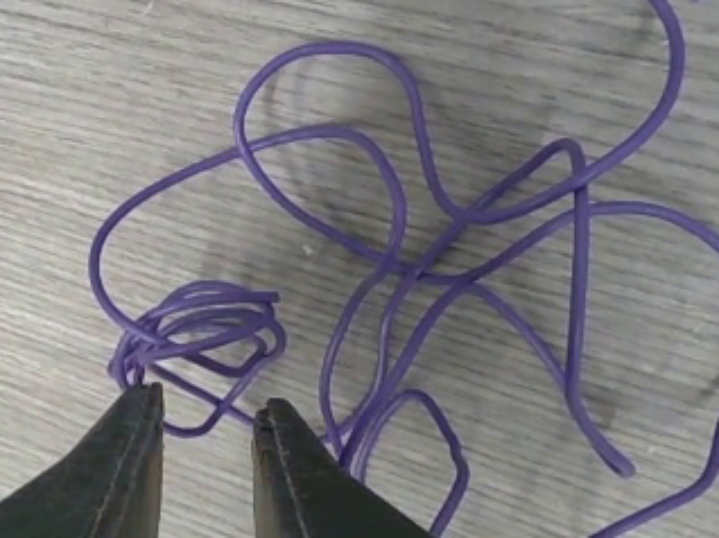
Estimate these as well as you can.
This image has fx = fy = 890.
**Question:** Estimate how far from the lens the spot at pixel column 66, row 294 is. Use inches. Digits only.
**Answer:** 7.2

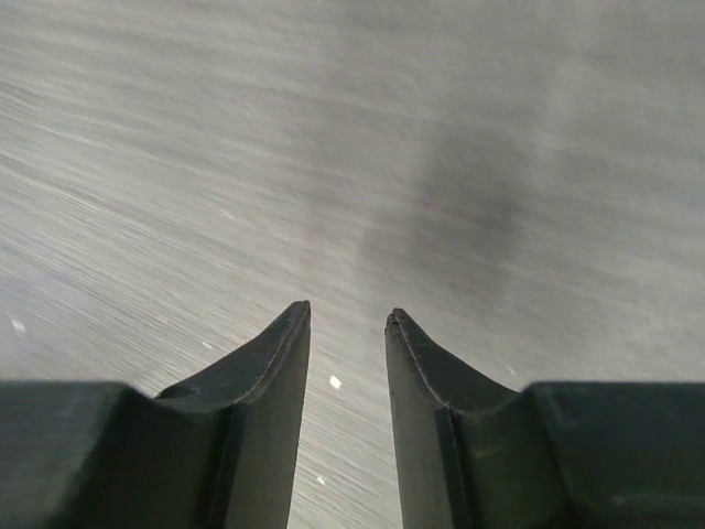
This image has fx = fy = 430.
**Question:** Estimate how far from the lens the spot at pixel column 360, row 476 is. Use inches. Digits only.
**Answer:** 8.4

